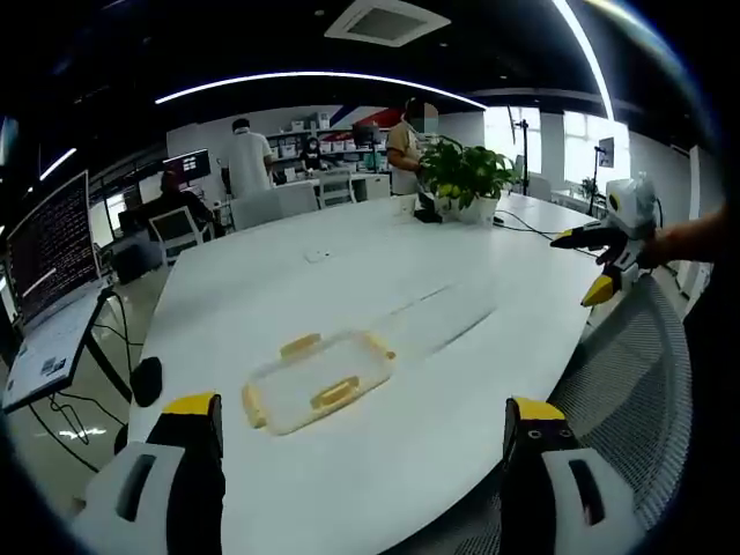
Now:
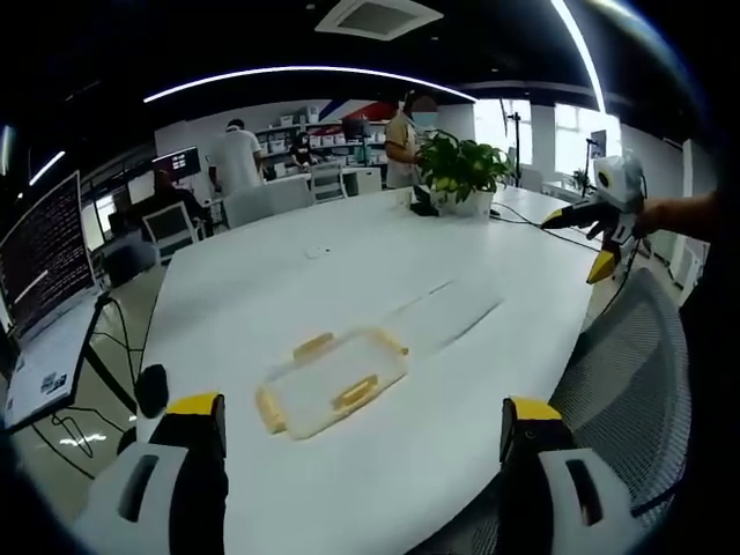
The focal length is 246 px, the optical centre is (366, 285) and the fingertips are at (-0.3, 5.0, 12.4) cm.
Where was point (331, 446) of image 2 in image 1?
[314, 443]
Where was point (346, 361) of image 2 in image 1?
[331, 362]
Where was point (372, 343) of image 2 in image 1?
[359, 347]
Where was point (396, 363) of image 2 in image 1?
[382, 366]
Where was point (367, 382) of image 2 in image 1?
[347, 383]
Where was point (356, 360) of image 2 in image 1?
[342, 361]
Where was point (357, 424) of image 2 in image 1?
[341, 423]
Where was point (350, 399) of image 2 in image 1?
[330, 399]
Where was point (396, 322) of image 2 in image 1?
[384, 326]
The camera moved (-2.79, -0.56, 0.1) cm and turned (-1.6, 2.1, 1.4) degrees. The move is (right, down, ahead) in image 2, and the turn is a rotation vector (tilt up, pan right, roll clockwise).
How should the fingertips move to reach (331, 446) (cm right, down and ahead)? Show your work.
Same point in image 1: (314, 443)
Lens distortion: too large to triangulate
Estimated depth: about 21.6 cm
Right of the camera: about -3.7 cm
Down from the camera: about 16.9 cm
From the fingertips = (right, down, depth) - fingertips = (-3.7, 16.9, 21.6) - (-0.3, 5.0, 12.4) = (-3.4, 11.9, 9.2) cm
Between the fingers? no
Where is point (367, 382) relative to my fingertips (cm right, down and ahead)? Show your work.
Same point in image 1: (347, 383)
Lens distortion: small
With the camera's turn undone = (347, 383) rotated by (1.6, -2.1, -1.4) degrees = (340, 376)
Disparity in x = 340 - 367 = -27 px
Pixels from centre = 340 - 366 = -26 px
Depth = (focal length * move right - pixels from centre * move ahead) / disparity = (246 * (-2.79) - (-26) * 0.1) / (-27) = (-686.34 - (-2.6)) / (-27) = -683.74 / (-27) = 25.3 cm
Right of the camera: about 0.1 cm
Down from the camera: about 10.5 cm
From the fingertips = (right, down, depth) - fingertips = (0.1, 10.5, 25.3) - (-0.3, 5.0, 12.4) = (0.4, 5.5, 12.9) cm
Between the fingers? no
